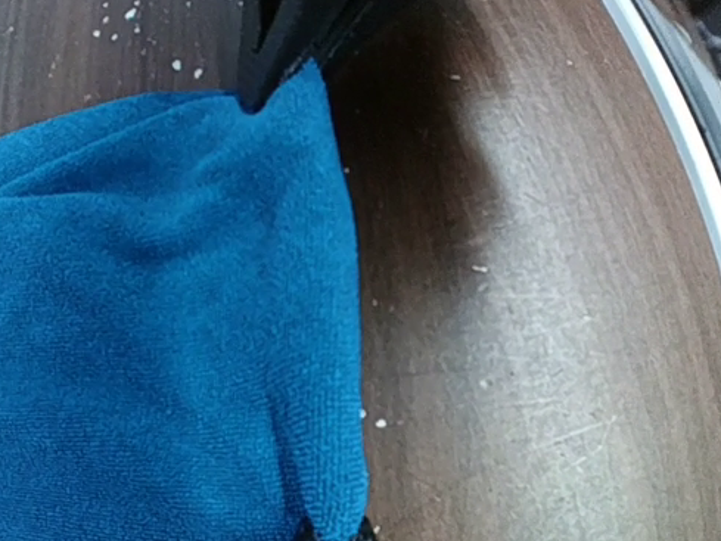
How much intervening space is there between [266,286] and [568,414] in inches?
3.48

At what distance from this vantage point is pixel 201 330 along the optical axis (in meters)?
0.126

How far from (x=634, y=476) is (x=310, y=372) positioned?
0.099 meters

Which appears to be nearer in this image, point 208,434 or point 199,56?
point 208,434

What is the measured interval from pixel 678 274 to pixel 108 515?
0.184 m

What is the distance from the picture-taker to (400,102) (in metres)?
0.151

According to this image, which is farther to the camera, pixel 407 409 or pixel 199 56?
pixel 199 56

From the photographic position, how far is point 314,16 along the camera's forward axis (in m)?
0.107

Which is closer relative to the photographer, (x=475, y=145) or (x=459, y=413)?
(x=459, y=413)

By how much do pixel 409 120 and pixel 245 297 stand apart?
7.4 centimetres

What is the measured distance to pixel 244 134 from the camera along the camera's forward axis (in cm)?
13.2

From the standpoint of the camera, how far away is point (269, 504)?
113mm

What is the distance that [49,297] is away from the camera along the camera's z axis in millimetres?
126

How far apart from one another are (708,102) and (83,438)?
247 millimetres

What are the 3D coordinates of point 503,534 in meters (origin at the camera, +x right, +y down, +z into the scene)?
(0.039, 0.070, 0.117)

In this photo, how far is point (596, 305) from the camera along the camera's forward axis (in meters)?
0.133

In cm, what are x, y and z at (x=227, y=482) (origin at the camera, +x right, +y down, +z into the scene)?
(-3.4, 5.5, 11.6)

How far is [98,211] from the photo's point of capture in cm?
13.1

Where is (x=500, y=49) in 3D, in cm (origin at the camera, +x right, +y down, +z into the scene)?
(4.9, -7.7, 15.7)

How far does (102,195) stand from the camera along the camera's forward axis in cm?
13.4

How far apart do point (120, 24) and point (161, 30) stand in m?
0.021
